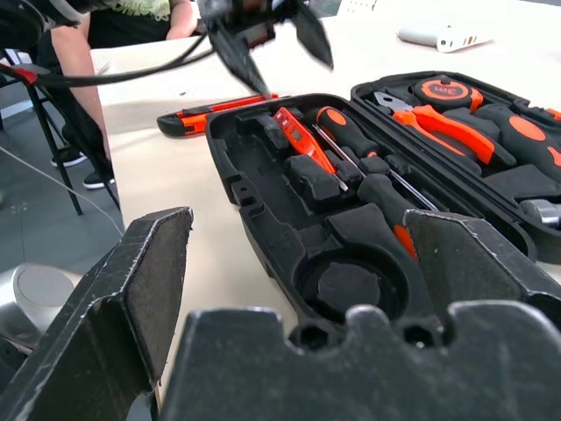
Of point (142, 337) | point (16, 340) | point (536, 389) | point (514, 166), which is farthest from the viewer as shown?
point (16, 340)

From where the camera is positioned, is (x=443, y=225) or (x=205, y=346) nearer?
(x=205, y=346)

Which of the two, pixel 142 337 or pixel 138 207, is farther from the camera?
pixel 138 207

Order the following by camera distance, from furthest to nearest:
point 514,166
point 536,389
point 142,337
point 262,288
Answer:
1. point 514,166
2. point 262,288
3. point 142,337
4. point 536,389

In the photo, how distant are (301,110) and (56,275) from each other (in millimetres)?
321

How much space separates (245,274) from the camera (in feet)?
0.706

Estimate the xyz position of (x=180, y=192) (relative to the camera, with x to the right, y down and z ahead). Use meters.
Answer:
(-0.080, -0.014, 0.286)

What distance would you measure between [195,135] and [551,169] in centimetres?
31.0

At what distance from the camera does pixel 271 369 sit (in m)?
0.044

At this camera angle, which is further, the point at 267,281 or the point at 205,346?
the point at 267,281

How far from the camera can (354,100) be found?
1.102 feet

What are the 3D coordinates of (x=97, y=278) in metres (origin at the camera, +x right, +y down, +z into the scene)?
(-0.032, 0.012, 0.061)

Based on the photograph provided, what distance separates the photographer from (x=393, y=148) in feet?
0.901

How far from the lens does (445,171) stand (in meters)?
0.240

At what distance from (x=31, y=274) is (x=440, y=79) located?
1.612ft

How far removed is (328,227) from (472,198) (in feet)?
0.310

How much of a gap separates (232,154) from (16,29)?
207 millimetres

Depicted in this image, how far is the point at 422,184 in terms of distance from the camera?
244 millimetres

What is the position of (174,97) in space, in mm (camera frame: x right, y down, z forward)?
(-130, -143, 438)

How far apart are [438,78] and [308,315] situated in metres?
0.328

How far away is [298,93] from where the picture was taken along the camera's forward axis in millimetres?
439

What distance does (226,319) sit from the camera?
5.1 cm

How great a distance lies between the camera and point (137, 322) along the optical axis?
0.062 m
